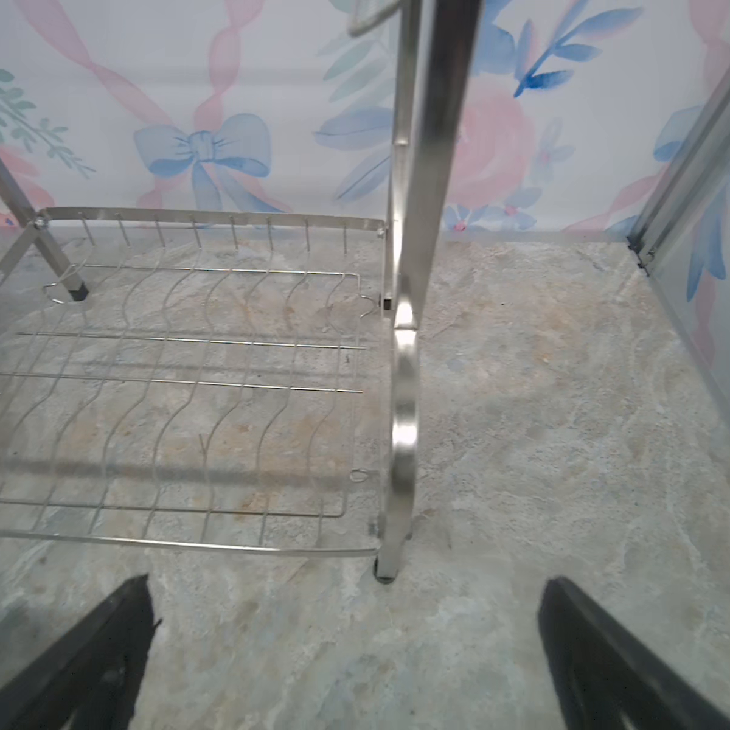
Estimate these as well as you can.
Tell me how far the end effector's fingertips are from the rack @ x=174, y=412. Answer: Approx. 28.3 cm.
